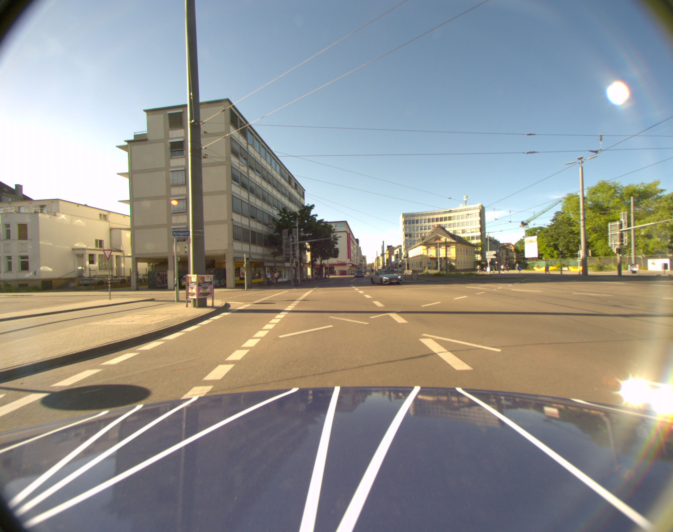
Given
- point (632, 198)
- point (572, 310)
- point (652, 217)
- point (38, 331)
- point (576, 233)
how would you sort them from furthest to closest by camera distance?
point (576, 233) → point (632, 198) → point (652, 217) → point (572, 310) → point (38, 331)

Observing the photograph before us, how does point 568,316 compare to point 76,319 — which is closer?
point 568,316

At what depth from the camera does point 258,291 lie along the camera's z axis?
2126cm

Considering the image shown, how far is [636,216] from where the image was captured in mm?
55074

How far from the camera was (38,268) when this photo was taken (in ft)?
91.8

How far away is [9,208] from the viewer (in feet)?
99.6

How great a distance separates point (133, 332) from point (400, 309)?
330 inches

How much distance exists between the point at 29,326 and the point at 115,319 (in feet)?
7.24

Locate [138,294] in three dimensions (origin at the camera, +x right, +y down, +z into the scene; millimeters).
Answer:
(-19308, 2463, 22869)

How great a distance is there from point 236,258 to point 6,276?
2814 cm

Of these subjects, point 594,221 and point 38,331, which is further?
point 594,221

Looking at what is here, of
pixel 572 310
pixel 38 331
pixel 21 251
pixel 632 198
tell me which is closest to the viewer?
pixel 38 331

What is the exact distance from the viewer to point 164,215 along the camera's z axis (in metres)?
25.5

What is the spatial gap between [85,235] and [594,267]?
288 feet

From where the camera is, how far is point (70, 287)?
29467mm

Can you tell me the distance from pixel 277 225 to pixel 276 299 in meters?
21.1

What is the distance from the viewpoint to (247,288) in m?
22.9

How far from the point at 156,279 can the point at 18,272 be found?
52.6ft

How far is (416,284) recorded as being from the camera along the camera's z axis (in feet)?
73.2

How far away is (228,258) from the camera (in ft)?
80.0

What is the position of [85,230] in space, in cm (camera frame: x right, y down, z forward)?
(-3474, -530, 3247)

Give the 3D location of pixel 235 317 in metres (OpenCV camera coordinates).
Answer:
(-3.64, 1.72, 8.38)
